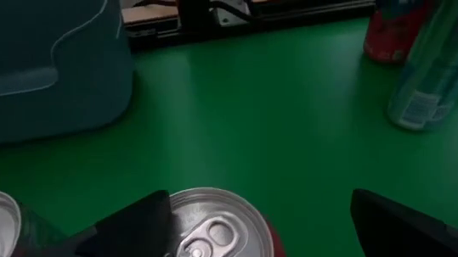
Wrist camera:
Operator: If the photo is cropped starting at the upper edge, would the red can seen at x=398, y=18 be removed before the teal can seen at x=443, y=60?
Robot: Yes
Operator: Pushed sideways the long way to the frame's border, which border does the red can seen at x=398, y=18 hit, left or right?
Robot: Left
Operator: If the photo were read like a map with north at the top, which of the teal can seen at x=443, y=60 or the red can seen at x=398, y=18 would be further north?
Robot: The red can
